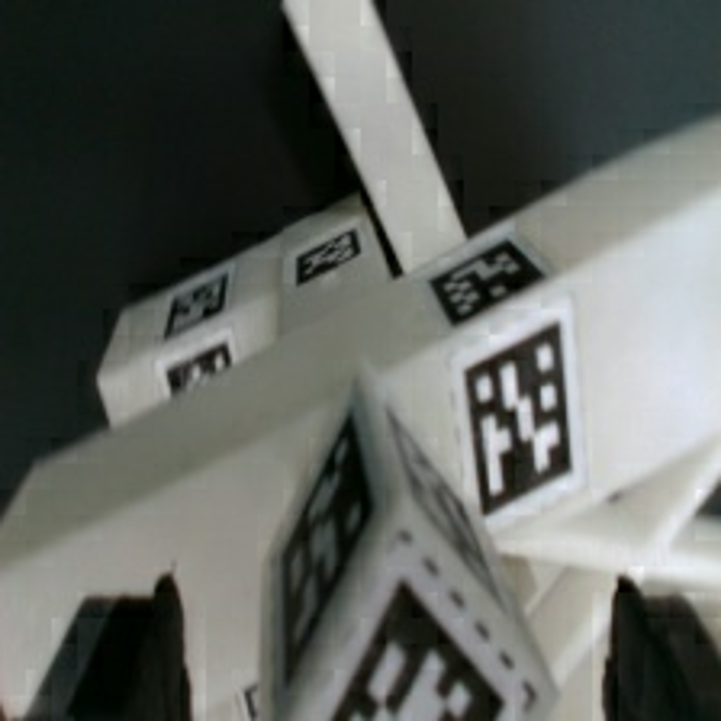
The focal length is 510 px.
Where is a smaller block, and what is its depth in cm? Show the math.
Location: (333, 255)
Opposite edges: (285, 280), (375, 238)
Size in pixels = √((375 − 285)² + (280 − 238)²) = 99 px
True size ≈ 3.0 cm
Depth = focal length × true size / size in pixels = 510 × 3.0 / 99 = 15.5 cm
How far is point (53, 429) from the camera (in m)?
0.20
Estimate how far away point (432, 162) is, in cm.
16.5
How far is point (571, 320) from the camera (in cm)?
10.7
